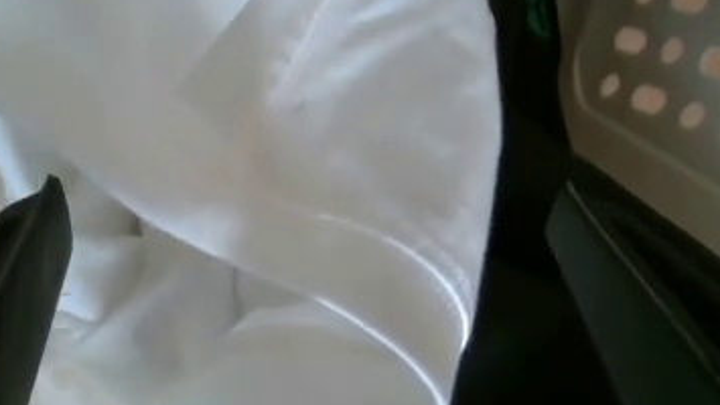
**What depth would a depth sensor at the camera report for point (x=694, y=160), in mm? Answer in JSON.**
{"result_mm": 426}

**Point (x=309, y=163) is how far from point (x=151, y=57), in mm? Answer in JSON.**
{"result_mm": 49}

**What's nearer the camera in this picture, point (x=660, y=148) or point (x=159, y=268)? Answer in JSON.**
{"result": "point (x=159, y=268)"}

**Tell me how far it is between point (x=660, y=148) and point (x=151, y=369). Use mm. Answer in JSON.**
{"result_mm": 374}

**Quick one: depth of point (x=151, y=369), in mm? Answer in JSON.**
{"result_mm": 177}

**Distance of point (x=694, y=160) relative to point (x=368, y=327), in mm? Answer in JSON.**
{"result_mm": 330}

